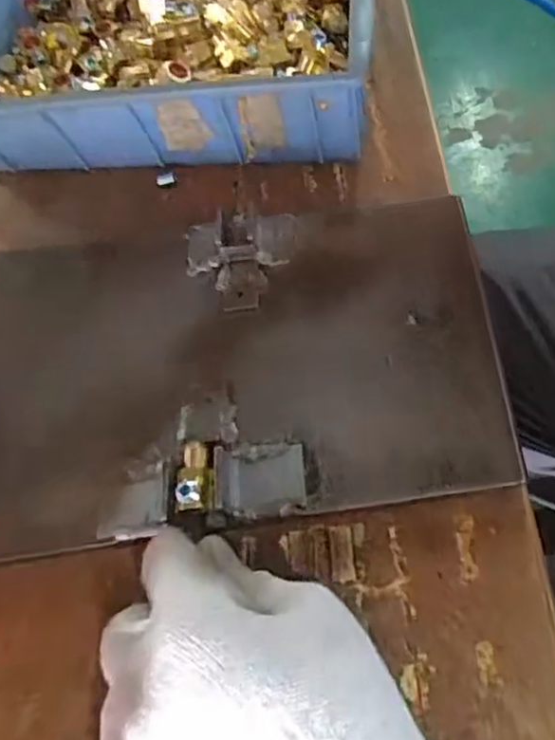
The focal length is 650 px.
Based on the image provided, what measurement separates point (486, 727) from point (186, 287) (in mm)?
257

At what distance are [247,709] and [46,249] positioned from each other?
29.1cm

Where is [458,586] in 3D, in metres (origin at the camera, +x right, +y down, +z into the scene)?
(0.085, 0.094, 0.322)

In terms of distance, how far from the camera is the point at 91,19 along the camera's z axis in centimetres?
46.3

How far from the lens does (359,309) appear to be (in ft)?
1.190

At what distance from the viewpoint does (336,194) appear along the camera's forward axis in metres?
0.418

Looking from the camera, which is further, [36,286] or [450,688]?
[36,286]

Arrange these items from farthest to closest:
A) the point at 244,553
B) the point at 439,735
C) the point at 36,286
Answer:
the point at 36,286 > the point at 244,553 > the point at 439,735

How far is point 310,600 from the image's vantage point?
11.02 inches

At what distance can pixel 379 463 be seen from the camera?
0.335m

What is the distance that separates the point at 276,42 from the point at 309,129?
6.0cm

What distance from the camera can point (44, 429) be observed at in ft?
1.242

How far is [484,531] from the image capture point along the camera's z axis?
32.9cm

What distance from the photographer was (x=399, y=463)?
33.3cm

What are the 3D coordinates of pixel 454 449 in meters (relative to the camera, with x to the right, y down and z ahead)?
(0.088, 0.035, 0.329)

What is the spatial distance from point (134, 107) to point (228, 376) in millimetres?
168

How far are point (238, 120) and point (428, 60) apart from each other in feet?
4.397

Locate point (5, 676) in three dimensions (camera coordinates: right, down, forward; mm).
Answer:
(-121, 132, 353)

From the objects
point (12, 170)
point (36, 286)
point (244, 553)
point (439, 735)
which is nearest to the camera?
point (439, 735)

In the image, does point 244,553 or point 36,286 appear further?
point 36,286

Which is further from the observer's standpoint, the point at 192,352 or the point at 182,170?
the point at 182,170

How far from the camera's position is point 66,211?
1.475 feet

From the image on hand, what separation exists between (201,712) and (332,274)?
0.215 meters
